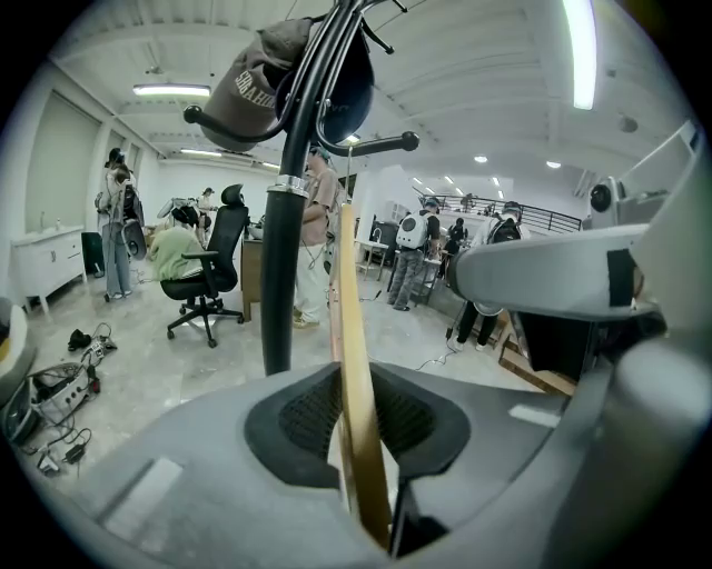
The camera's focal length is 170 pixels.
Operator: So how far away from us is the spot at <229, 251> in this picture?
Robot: 1.121 metres.
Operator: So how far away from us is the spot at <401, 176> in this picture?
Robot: 4.204 metres.
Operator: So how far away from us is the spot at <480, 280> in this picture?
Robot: 0.067 metres.
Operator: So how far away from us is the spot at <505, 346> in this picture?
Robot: 1.752 metres.
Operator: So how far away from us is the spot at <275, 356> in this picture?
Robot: 0.252 metres.
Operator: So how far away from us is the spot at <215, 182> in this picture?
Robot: 3.738 metres.
